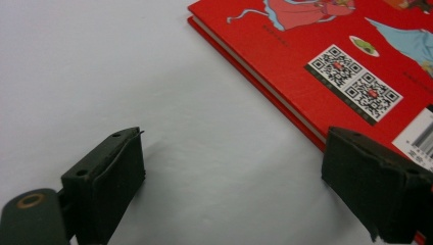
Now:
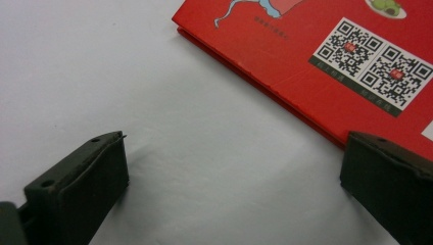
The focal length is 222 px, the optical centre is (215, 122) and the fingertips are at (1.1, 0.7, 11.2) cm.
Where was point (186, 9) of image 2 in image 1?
[203, 3]
